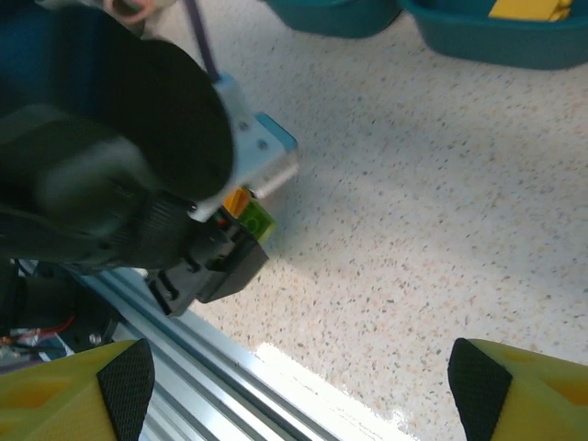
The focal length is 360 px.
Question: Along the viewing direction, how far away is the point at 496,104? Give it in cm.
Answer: The camera sees the point at 496,104 at a depth of 27.4 cm.

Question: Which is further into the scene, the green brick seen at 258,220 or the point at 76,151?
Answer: Out of the green brick seen at 258,220 and the point at 76,151, the one further from the camera is the green brick seen at 258,220.

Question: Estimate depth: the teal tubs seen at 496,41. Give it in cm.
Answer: Along the camera's viewing axis, the teal tubs seen at 496,41 is 23.9 cm out.

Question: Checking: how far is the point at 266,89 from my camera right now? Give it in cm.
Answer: In camera coordinates, the point at 266,89 has a depth of 39.2 cm.

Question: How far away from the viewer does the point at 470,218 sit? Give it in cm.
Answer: From the viewpoint of this photo, the point at 470,218 is 26.5 cm away.

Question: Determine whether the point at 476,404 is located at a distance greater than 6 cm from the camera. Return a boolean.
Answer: True

